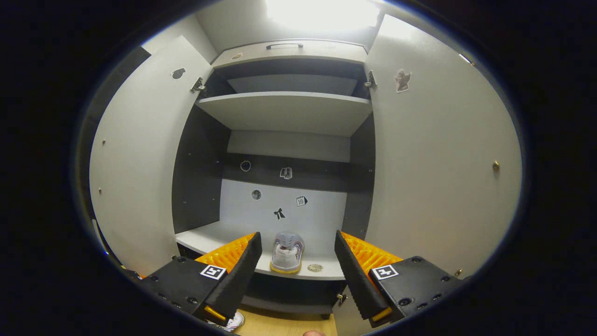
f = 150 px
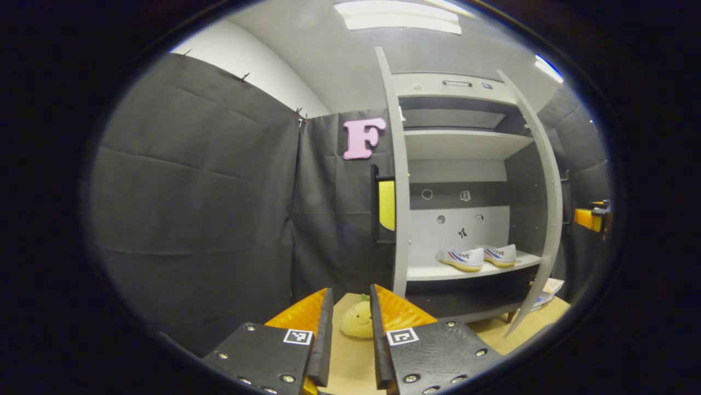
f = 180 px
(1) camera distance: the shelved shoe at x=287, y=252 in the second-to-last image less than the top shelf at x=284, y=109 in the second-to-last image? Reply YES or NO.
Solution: YES.
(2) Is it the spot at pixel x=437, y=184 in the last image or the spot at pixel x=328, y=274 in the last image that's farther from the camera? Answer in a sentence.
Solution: The spot at pixel x=328, y=274 in the last image is further.
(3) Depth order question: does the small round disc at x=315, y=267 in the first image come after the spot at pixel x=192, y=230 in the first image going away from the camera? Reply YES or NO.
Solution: NO.
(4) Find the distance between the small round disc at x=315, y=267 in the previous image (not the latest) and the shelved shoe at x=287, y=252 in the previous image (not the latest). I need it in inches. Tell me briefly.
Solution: approx 4.0 inches
